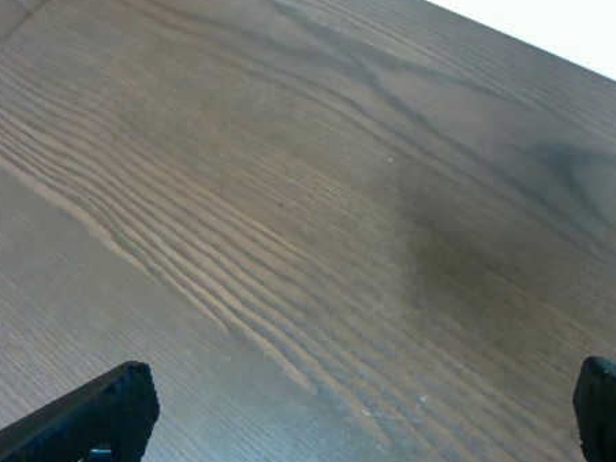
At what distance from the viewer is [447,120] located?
1.202ft

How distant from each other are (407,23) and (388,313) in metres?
0.276

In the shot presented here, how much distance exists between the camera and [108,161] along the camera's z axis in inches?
15.82

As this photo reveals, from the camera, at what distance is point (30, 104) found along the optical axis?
0.440m

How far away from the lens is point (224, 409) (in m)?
0.311

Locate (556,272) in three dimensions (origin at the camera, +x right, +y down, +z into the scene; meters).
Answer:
(0.182, 0.031, 0.307)

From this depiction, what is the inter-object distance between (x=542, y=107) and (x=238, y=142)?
26.3cm

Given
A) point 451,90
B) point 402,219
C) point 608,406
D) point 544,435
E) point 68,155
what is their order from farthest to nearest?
point 68,155, point 451,90, point 402,219, point 544,435, point 608,406

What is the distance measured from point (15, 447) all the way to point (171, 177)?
33.5 centimetres

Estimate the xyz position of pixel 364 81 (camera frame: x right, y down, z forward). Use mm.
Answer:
(51, -134, 394)

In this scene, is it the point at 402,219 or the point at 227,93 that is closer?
the point at 402,219

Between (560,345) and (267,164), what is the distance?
0.861ft

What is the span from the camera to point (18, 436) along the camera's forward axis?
0.071 meters

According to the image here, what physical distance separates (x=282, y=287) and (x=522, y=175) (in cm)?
20.9

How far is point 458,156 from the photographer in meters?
0.353

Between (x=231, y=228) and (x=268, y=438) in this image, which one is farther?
(x=231, y=228)

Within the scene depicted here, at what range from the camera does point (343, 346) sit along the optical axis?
313mm

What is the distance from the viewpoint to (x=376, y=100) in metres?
0.384

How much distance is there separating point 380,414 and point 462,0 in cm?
36.1

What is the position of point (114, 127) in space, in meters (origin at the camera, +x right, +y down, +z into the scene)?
(-0.173, -0.093, 0.415)

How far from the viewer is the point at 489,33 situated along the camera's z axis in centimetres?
39.2

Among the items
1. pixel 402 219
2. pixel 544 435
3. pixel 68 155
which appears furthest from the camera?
pixel 68 155

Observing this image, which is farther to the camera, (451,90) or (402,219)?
(451,90)
